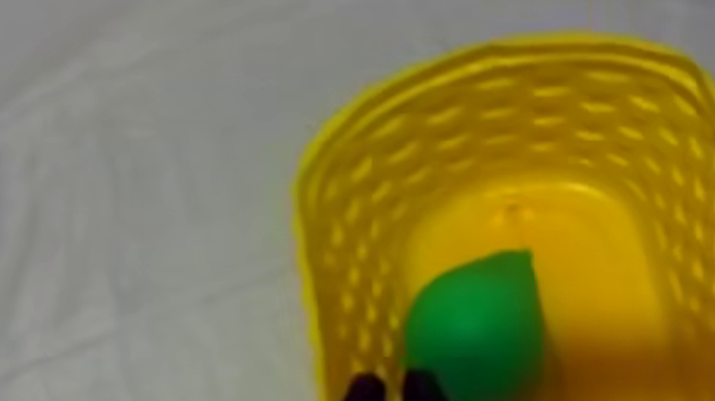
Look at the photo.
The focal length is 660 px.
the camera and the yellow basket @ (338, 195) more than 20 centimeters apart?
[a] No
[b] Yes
[b]

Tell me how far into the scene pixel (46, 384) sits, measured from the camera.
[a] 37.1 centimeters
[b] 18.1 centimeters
[a]

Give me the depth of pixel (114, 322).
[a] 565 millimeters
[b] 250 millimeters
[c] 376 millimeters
[c]

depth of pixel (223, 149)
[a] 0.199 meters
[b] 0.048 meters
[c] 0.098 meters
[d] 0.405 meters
[d]

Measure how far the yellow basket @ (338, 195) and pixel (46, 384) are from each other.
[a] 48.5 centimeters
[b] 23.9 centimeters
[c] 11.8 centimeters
[b]

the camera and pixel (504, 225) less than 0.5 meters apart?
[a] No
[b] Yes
[b]

